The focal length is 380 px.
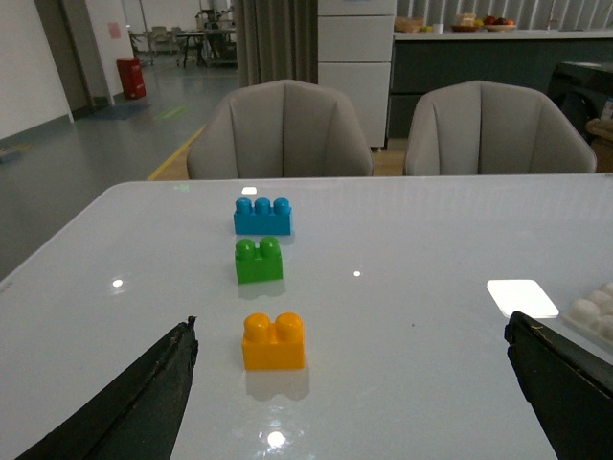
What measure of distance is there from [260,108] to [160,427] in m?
1.015

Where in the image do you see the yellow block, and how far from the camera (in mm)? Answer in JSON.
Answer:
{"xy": [273, 340], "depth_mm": 383}

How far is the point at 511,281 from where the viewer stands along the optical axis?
1.737ft

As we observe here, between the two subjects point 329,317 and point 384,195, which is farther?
point 384,195

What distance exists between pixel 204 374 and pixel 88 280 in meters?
0.275

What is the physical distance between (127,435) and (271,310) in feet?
1.389

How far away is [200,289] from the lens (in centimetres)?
52.7

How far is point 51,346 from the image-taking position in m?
0.445

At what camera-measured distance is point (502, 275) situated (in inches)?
21.33

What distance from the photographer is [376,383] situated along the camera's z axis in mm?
388

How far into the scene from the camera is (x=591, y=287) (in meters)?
0.509

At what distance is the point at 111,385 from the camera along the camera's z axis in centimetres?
7.6

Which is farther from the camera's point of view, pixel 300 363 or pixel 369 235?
pixel 369 235

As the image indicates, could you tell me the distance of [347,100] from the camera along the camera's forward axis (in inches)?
40.48

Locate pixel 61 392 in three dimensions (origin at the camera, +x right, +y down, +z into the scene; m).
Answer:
(-0.252, 0.161, 0.389)

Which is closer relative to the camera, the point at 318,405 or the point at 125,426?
the point at 125,426

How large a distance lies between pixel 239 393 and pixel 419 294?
0.866 ft

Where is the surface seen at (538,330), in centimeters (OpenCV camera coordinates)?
(5.4, 2.2, 8.8)
